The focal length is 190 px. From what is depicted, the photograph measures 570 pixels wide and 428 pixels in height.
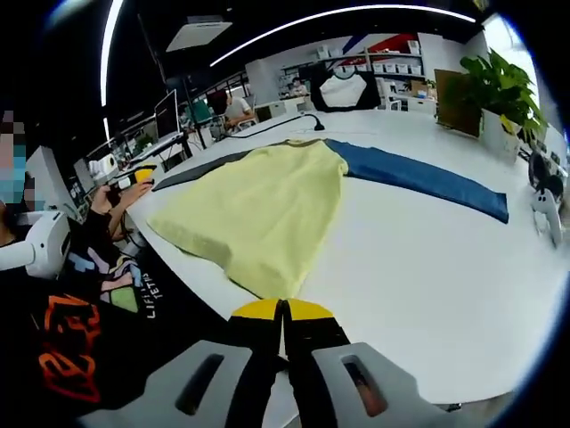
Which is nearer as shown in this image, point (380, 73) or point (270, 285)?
point (270, 285)

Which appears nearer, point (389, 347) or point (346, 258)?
point (389, 347)

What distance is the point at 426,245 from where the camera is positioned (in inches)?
6.07

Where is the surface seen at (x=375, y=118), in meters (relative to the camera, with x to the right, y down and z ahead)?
(0.399, -0.412, 0.668)

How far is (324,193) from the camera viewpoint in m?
0.262

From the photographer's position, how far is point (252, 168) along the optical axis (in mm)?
411

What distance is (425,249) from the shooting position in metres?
0.151

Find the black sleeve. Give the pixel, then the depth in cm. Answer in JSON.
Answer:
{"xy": [200, 168], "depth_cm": 54.5}

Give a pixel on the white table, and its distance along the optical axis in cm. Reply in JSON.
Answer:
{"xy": [427, 259], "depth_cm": 14.2}

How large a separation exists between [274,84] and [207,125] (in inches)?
183.48

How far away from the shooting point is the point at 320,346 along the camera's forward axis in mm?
60

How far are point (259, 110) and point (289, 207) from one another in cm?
395.6

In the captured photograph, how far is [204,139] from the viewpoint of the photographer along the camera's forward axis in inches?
83.20

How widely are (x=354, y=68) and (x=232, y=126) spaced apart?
3.922 meters

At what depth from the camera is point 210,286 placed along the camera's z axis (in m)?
0.178

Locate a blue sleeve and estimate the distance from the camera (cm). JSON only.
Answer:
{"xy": [419, 178], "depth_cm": 24.3}

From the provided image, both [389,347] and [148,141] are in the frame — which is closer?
[389,347]

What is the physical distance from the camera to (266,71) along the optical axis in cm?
517.4

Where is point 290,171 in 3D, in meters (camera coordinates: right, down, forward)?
(0.014, -0.079, 0.350)

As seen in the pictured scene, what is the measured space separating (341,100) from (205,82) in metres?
1.713
